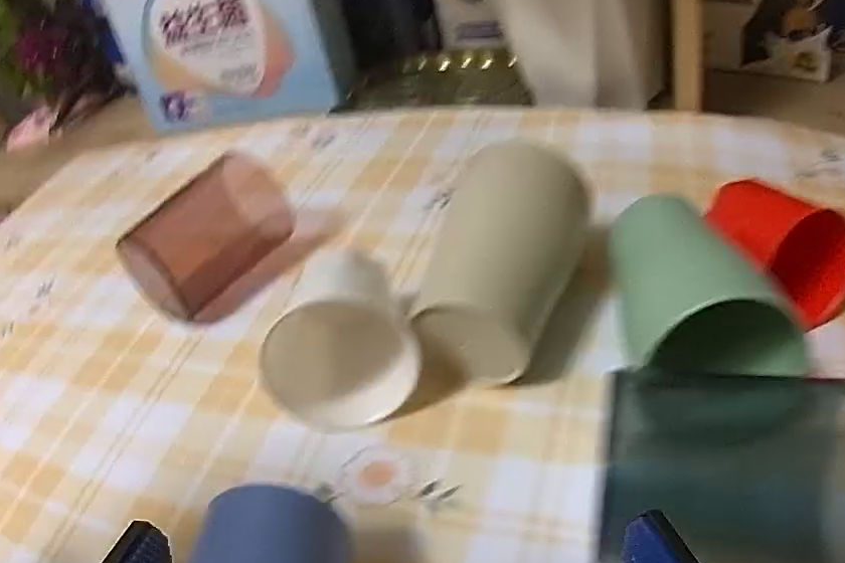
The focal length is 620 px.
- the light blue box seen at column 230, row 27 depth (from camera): 60.4 centimetres.
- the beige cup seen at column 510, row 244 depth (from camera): 26.2 centimetres.
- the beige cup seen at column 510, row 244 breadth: 6.2 centimetres.
